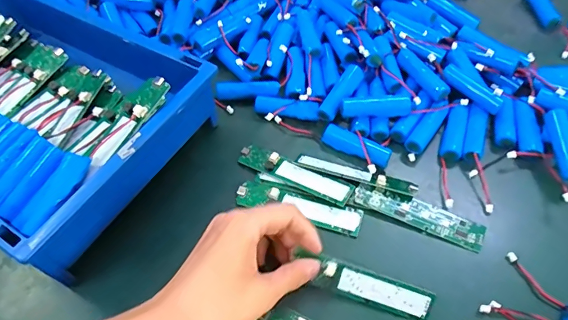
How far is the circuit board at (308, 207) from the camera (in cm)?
38.9
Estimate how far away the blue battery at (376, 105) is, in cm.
42.5
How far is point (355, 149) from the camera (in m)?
0.408
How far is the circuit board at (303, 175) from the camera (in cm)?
41.3
